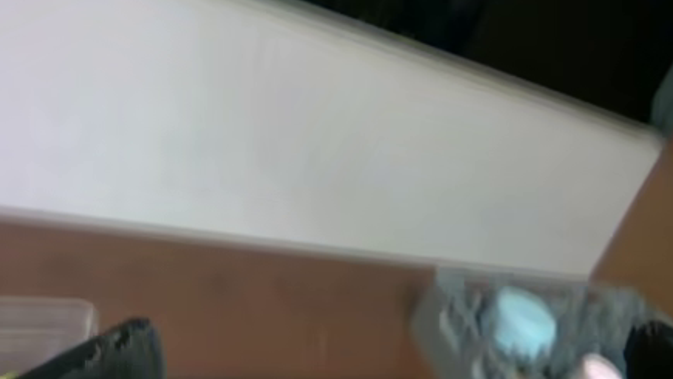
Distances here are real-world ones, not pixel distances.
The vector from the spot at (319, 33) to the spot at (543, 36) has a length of 485 mm.
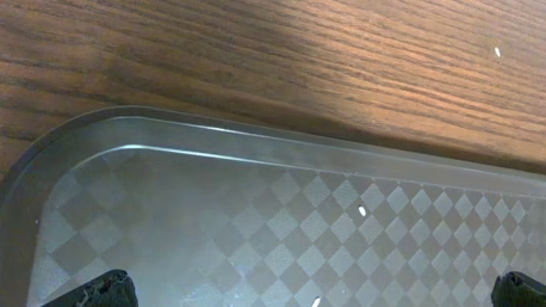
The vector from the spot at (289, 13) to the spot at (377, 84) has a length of 66 mm.
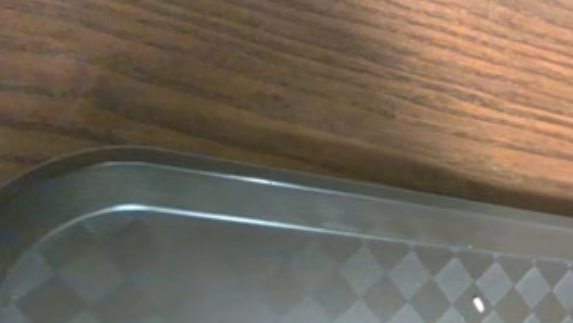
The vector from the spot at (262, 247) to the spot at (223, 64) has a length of 60 mm.
